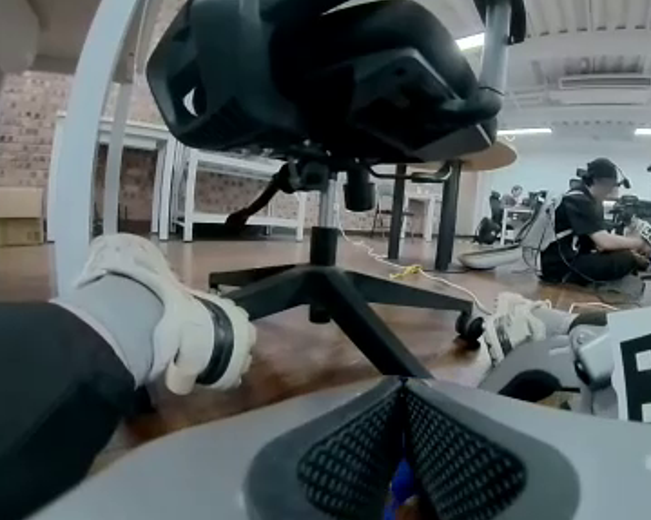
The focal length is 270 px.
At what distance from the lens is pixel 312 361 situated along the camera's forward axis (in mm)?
496

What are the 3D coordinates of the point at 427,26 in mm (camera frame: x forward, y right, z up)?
(213, 91, 243)

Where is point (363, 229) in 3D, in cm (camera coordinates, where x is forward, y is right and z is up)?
(380.4, 52.2, 43.3)

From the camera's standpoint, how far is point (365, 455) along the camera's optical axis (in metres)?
0.083

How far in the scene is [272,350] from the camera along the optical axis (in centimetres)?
53.1

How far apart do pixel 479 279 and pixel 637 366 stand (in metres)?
1.315

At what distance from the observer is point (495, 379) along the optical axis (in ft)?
0.579

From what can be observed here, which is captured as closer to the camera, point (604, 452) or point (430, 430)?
point (604, 452)

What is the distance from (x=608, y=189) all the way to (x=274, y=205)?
287.7 cm

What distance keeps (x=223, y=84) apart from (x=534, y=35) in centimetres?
417.6

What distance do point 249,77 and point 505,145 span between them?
1.403 metres

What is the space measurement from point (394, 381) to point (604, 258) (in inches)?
64.38

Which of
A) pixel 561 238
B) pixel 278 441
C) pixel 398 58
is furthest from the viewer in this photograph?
pixel 561 238

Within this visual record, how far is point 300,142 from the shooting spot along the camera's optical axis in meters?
0.349

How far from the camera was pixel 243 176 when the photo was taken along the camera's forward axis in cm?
268.1

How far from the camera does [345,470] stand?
0.076m

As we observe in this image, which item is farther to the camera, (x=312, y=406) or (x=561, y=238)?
(x=561, y=238)

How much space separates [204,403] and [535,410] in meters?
0.409

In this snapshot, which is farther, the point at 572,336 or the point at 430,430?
the point at 572,336

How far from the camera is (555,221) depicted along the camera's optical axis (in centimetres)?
116.6

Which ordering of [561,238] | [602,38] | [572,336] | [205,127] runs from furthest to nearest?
1. [602,38]
2. [561,238]
3. [205,127]
4. [572,336]

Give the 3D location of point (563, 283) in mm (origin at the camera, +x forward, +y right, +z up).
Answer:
(1148, 1292, -154)

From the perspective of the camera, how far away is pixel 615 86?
196.2 cm
